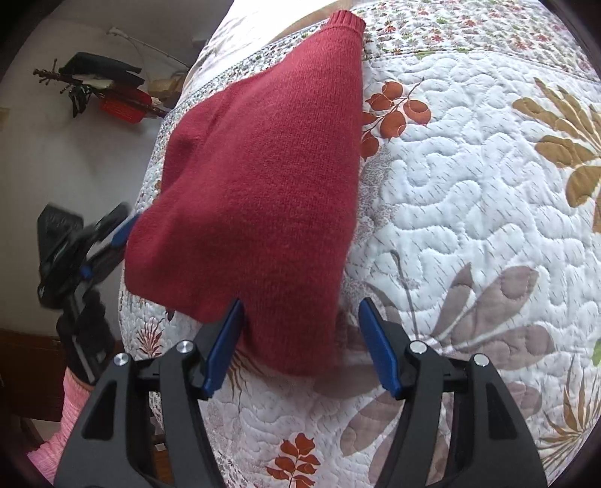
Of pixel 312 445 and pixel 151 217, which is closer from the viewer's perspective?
pixel 312 445

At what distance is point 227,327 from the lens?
0.096 m

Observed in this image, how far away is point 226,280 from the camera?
138 mm

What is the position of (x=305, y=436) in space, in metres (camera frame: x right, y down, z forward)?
(0.003, 0.162, 0.147)

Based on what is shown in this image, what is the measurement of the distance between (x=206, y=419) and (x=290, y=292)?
259 mm

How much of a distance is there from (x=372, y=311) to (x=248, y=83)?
0.253 metres

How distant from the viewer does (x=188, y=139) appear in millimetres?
225

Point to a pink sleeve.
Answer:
[71, 413]

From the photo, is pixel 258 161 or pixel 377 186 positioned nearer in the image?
pixel 258 161

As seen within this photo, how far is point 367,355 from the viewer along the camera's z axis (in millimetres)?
135

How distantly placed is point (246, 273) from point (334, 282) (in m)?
0.048

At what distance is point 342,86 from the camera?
0.126 metres

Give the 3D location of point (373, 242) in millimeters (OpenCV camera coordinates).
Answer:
(47, -3, 147)

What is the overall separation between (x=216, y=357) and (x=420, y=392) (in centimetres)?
7.3

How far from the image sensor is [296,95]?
126 millimetres

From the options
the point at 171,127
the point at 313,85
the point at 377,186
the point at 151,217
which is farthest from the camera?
the point at 171,127

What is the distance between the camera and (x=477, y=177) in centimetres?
11.1

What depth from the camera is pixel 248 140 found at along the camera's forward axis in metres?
0.136
